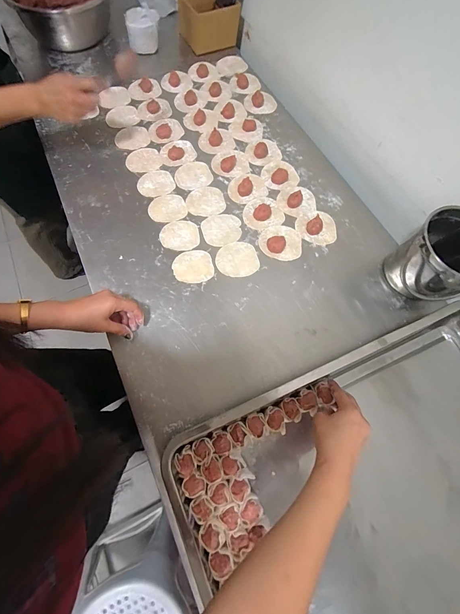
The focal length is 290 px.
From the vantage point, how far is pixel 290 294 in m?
0.58

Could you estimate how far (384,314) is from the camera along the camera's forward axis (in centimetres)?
59.2

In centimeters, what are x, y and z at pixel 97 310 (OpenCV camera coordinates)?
(-20.7, 0.2, 43.7)

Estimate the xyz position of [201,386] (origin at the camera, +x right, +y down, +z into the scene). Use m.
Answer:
(-0.053, 0.126, 0.514)

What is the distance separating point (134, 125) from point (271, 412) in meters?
0.68

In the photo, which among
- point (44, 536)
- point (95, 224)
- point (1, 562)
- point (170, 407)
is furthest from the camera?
point (95, 224)

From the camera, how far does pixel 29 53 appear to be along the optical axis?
66.6cm

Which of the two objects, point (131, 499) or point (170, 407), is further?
point (131, 499)

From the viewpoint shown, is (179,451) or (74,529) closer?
(74,529)

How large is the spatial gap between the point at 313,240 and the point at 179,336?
331 mm

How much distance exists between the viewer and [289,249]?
0.60m

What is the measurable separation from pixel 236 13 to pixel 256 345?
85.7 cm

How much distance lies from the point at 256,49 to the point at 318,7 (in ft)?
0.59

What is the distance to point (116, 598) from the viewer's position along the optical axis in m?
0.71

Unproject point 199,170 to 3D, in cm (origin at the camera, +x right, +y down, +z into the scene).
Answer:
(-7.1, -31.5, 62.7)

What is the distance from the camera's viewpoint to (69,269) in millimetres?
1149

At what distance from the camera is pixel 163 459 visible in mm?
442

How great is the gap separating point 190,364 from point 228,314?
0.11 m

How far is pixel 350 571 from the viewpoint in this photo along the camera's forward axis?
48.1 cm

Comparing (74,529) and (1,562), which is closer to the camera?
(1,562)

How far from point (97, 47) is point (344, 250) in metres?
0.86

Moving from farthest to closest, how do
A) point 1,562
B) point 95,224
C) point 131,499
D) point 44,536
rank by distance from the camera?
1. point 131,499
2. point 95,224
3. point 44,536
4. point 1,562

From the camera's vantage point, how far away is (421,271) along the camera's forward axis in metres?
0.54
